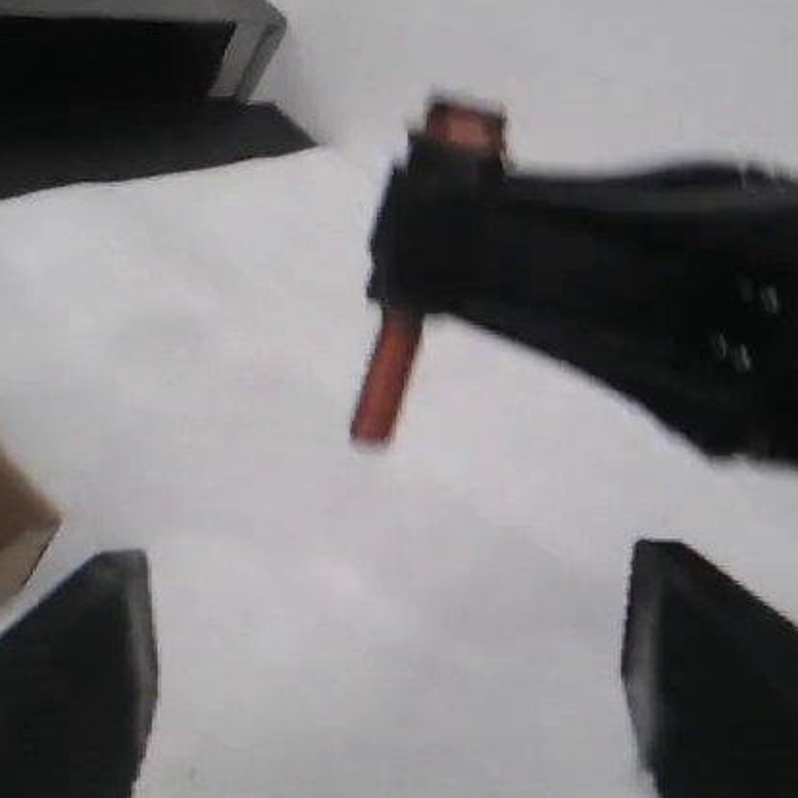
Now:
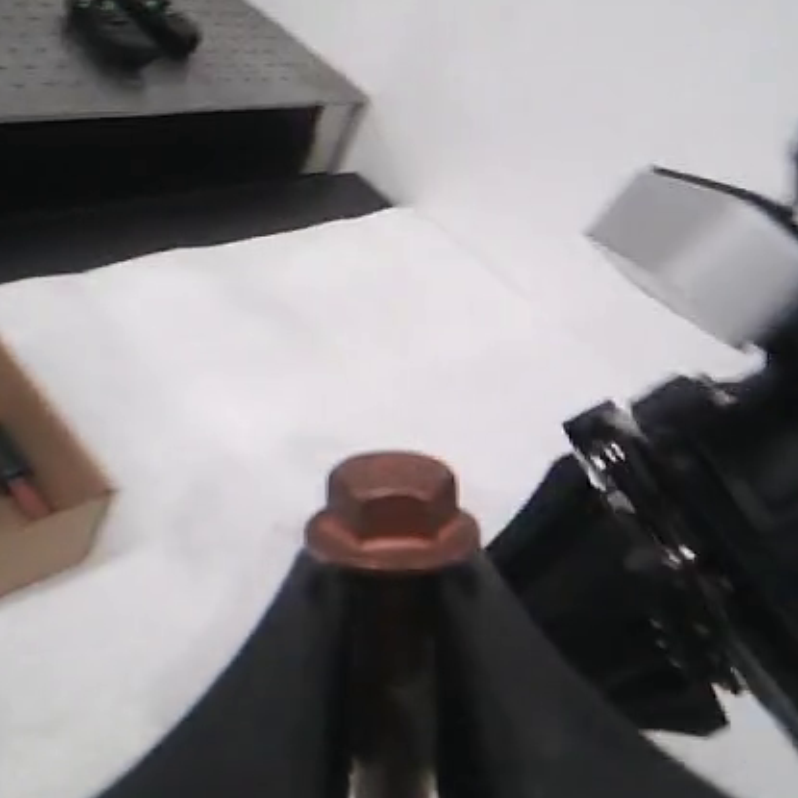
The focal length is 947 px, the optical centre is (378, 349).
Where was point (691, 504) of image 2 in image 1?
moved
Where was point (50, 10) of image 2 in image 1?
out of view
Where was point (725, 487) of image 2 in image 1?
moved
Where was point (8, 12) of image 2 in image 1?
out of view
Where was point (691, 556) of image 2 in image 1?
moved
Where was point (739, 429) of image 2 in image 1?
moved
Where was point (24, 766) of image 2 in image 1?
out of view
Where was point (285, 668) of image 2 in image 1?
on the gripper
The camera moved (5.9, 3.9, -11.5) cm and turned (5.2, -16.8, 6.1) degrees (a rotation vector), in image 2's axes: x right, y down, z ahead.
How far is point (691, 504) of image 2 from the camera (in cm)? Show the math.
Same point in image 1: it moved, so can't triangulate
Estimated depth ≈ 24.7 cm
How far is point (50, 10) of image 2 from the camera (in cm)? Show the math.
Same point in image 1: out of view, so can't triangulate
Estimated depth ≈ 76.6 cm
